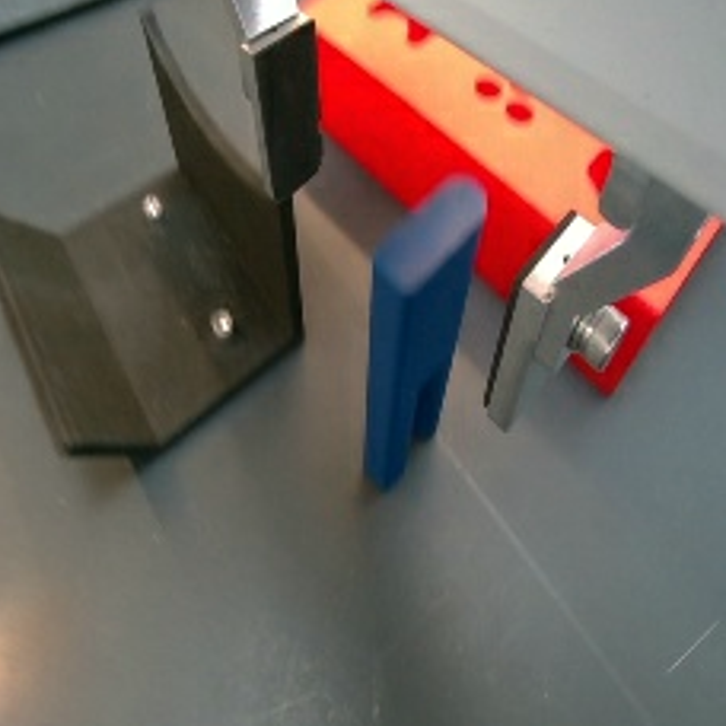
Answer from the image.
How far is pixel 593,297 from where the picture was taken? Round it.
~4 in.

depth from camera for pixel 600,106
Round it.
~3 in.

Report the depth value at pixel 568,517. Round it.
~8 in.

How far does the camera sit from pixel 425,469? Round it.
~9 in.

Determine whether pixel 173,163 is positioned at a distance of less than 5 in from the camera. Reply YES or NO.
NO.

distance from camera to pixel 122,399? Round it.
~9 in.

